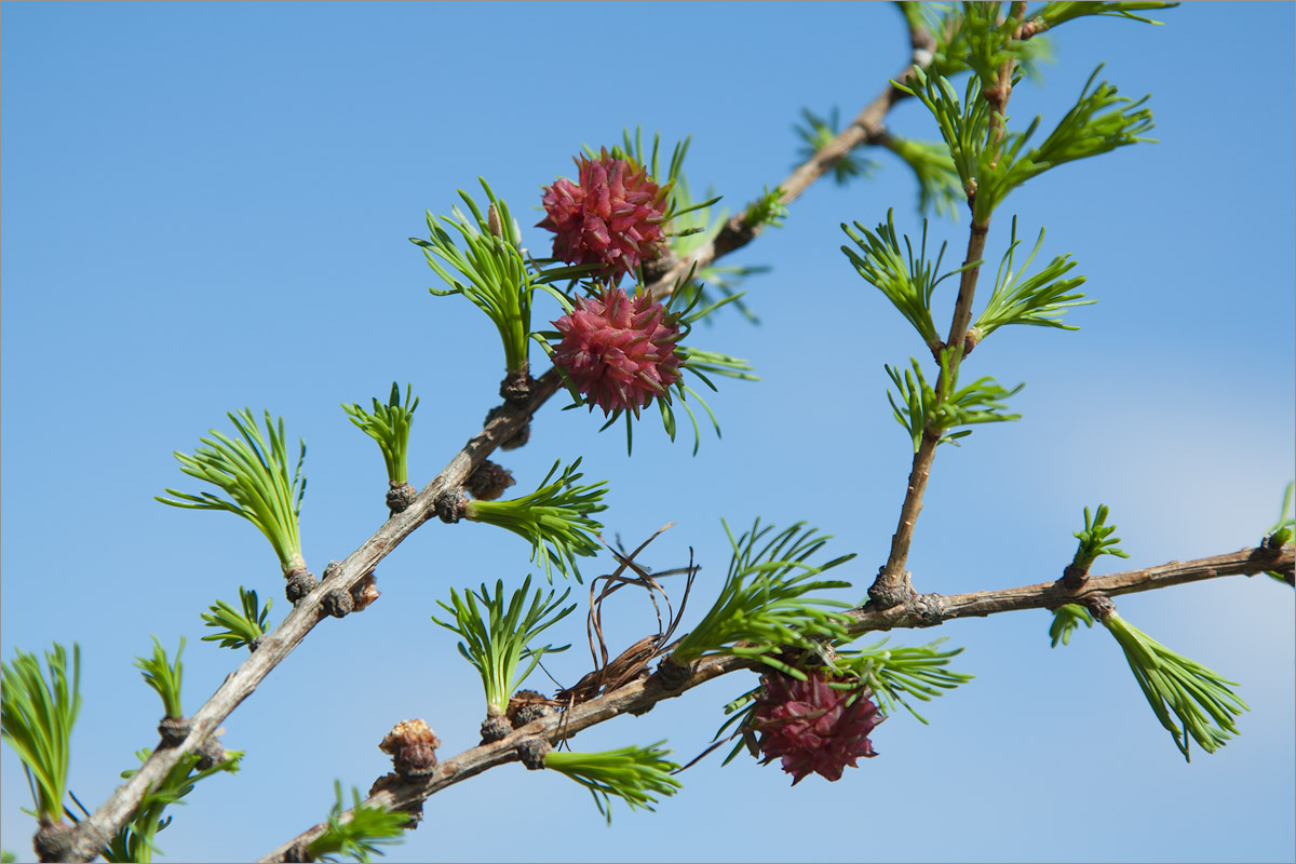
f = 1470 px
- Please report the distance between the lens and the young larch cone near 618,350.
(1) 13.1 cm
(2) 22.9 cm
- 1
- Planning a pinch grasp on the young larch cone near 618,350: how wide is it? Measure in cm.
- 1.2 cm
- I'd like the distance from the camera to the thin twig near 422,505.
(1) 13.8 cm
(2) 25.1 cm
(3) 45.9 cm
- 1
